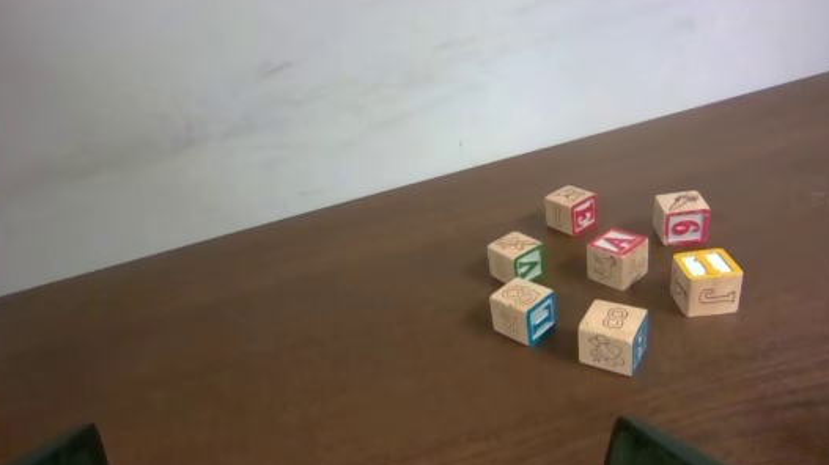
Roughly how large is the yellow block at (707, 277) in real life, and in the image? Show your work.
True size ≈ 4.2 cm
Endpoints: (707, 250), (707, 314)
Size in pixels = 314 - 250 = 64 px
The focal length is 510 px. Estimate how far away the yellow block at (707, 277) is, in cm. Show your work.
Depth = focal length * true size / size in pixels = 510 * 4.2 / 64 = 33.5 cm
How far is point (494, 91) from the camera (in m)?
0.579
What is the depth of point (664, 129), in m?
0.576
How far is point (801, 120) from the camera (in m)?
0.516
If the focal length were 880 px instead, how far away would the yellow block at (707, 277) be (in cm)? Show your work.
Depth = focal length * true size / size in pixels = 880 * 4.2 / 64 = 57.8 cm
